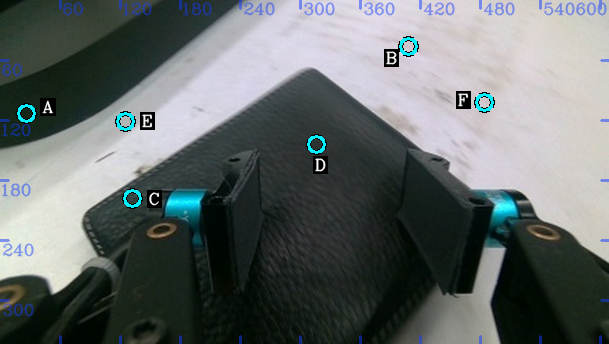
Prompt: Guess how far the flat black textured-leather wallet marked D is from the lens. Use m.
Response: About 0.125 metres from the camera.

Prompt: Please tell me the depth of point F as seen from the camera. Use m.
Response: Estimated at 0.154 metres.

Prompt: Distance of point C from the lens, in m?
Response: Point C sits about 0.107 metres away.

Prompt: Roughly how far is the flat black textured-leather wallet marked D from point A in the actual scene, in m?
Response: The distance is about 0.129 metres.

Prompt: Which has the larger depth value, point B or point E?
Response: That's point B.

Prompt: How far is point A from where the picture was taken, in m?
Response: I'd say 0.136 metres.

